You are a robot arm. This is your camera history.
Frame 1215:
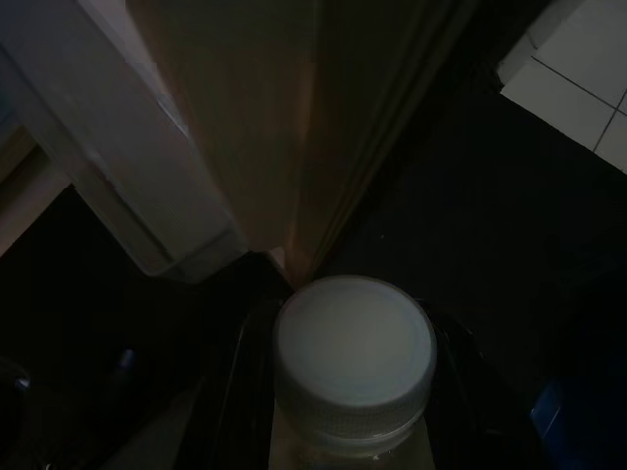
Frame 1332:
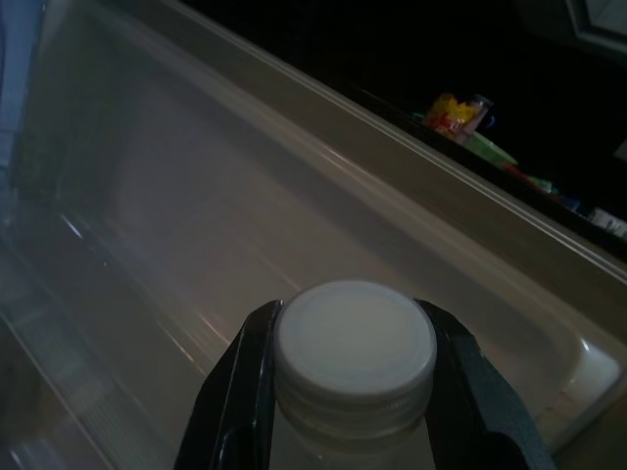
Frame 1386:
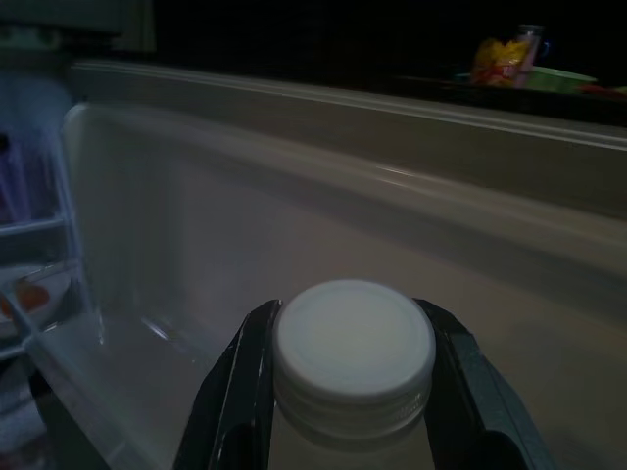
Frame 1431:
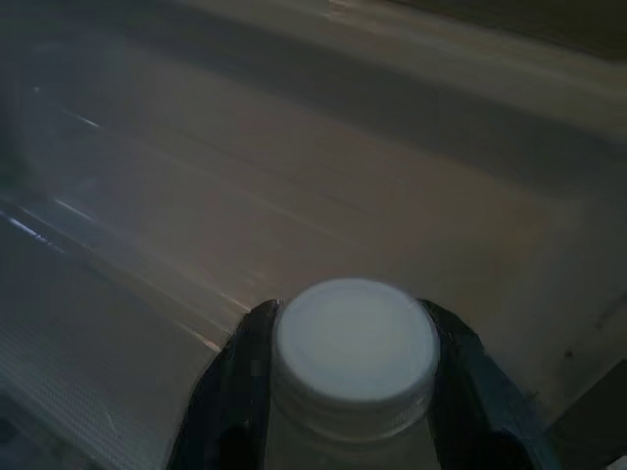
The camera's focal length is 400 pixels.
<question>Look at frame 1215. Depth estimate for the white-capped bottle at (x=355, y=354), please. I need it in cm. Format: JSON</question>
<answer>{"value_cm": 7.6}</answer>
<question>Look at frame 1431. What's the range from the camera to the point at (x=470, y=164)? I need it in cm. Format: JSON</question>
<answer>{"value_cm": 14.7}</answer>
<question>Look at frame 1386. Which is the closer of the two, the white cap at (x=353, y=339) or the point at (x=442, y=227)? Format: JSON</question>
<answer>{"value": "white cap at (x=353, y=339)"}</answer>
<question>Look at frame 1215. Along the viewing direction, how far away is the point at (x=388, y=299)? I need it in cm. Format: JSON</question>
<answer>{"value_cm": 8.7}</answer>
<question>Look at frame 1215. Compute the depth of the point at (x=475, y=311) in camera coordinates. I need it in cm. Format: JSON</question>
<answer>{"value_cm": 63.8}</answer>
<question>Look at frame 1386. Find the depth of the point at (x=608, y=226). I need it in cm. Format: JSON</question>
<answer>{"value_cm": 11.9}</answer>
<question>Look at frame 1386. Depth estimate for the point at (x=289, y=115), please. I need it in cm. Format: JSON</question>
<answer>{"value_cm": 18.9}</answer>
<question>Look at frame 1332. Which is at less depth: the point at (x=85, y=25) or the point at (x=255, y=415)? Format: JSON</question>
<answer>{"value": "point at (x=255, y=415)"}</answer>
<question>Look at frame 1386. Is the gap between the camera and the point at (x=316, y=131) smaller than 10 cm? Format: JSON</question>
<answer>{"value": false}</answer>
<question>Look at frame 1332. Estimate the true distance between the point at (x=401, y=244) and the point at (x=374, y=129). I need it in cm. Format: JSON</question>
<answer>{"value_cm": 5.3}</answer>
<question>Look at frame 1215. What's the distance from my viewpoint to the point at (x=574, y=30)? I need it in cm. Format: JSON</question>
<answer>{"value_cm": 80.9}</answer>
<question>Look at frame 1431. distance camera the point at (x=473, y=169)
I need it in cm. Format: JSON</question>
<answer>{"value_cm": 14.9}</answer>
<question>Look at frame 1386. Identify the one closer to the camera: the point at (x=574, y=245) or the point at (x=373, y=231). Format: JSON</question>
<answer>{"value": "point at (x=574, y=245)"}</answer>
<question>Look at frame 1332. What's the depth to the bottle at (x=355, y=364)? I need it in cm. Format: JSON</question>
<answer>{"value_cm": 7.9}</answer>
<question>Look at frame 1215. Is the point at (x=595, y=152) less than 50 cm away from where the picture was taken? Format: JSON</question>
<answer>{"value": false}</answer>
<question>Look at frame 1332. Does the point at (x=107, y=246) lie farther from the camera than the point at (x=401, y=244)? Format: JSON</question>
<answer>{"value": true}</answer>
